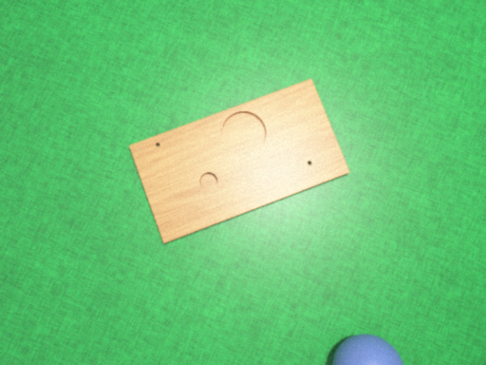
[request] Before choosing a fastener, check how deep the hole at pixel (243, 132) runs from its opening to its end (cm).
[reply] 0.7cm.
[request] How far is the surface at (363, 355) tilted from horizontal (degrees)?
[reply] 49 degrees.
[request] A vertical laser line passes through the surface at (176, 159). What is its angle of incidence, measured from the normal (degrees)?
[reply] 0 degrees.
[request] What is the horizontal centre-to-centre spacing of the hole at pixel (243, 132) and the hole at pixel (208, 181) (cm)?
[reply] 5.9cm.
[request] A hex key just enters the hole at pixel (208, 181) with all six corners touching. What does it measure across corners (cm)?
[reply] 1.8cm.
